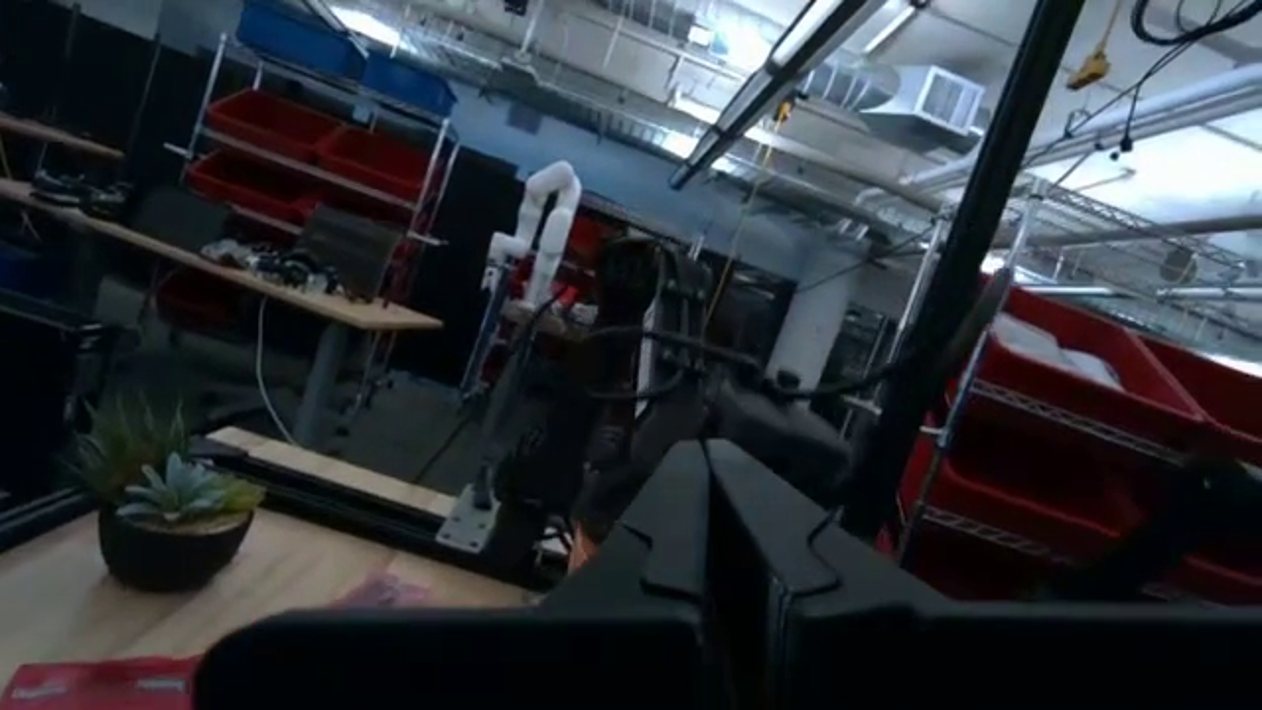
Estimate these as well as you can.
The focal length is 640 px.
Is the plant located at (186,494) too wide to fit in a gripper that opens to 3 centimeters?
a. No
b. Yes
b.
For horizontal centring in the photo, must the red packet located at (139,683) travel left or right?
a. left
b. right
b.
